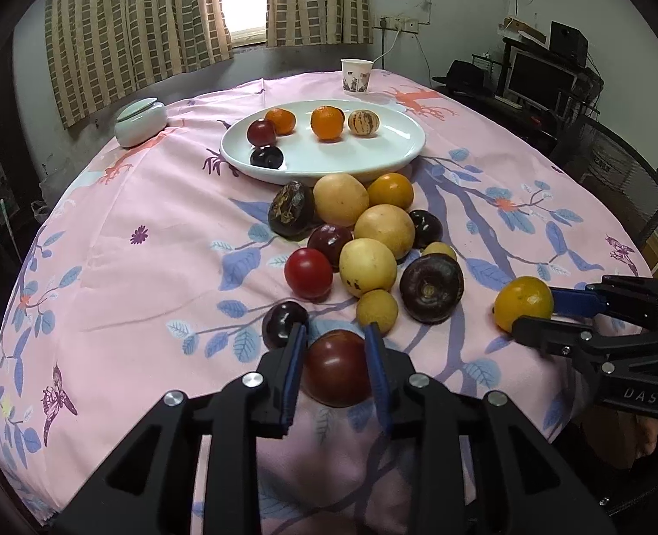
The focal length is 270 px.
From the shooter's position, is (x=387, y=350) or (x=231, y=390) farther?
(x=387, y=350)

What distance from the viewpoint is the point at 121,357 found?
0.143 metres

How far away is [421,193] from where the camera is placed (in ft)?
0.808

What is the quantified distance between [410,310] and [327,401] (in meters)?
0.075

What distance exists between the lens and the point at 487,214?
22.7cm

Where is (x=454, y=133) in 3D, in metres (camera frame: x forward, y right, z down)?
(0.345, 0.198, -0.211)

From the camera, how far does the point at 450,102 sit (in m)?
0.443

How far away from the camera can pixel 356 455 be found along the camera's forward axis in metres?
0.098

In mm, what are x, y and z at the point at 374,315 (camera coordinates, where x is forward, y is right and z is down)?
(146, 26, 27)

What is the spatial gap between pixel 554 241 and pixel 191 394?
1.095 feet

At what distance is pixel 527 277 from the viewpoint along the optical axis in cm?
13.2

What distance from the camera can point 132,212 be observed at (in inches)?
10.00

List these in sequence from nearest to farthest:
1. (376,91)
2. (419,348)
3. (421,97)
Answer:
(419,348), (421,97), (376,91)

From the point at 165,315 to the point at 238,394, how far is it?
0.135 m

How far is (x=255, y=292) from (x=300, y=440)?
4.09 inches

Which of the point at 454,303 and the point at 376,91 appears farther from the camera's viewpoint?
the point at 376,91

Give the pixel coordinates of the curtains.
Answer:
(139, 38)

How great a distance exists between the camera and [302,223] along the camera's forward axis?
0.198 meters

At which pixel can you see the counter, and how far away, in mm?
(118, 265), 201 mm

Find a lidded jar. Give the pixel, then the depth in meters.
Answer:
(139, 122), 0.397 meters

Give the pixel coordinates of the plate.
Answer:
[401, 156]

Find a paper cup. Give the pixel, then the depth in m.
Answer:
(356, 75), 0.455 m
